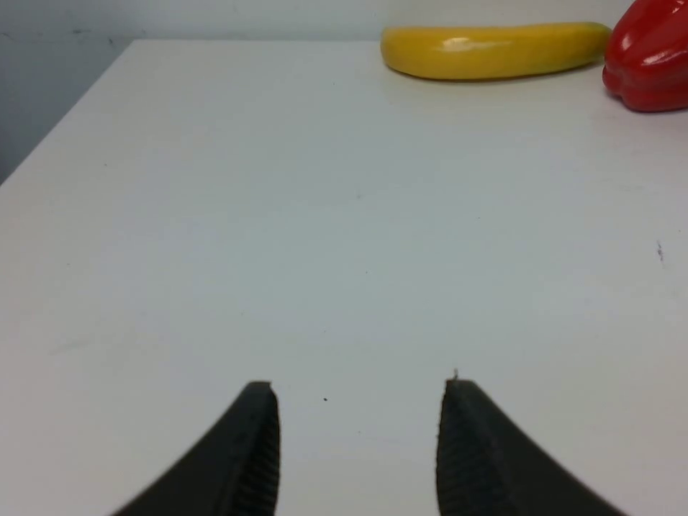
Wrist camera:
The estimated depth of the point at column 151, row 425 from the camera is 27 centimeters.
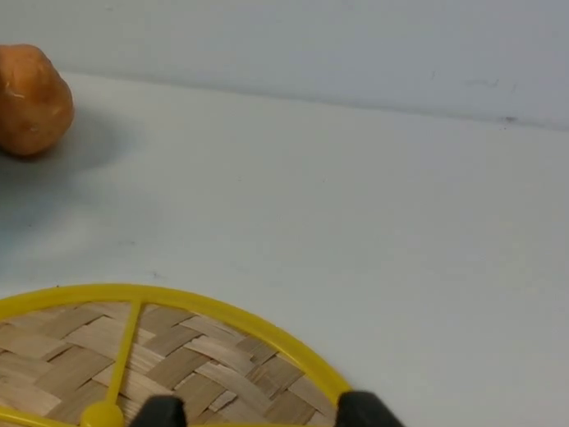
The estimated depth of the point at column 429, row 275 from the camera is 42 centimeters.
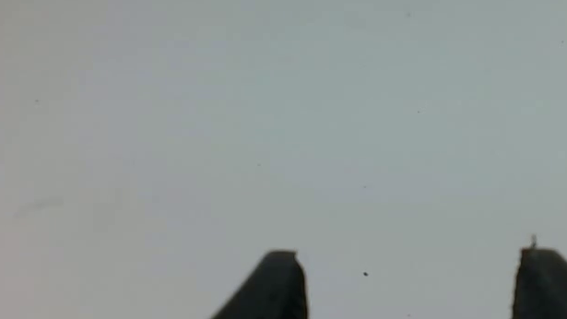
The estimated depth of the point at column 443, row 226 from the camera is 29 centimeters.
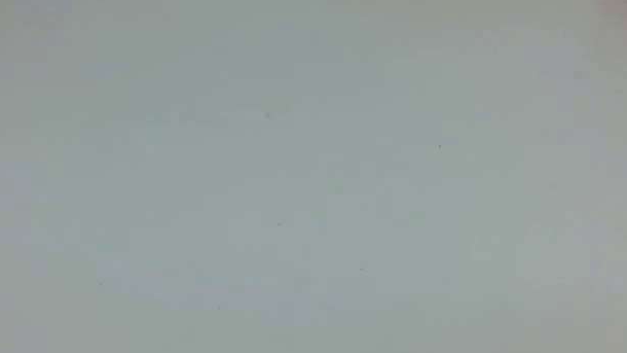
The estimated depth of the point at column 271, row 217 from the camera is 34 centimeters.
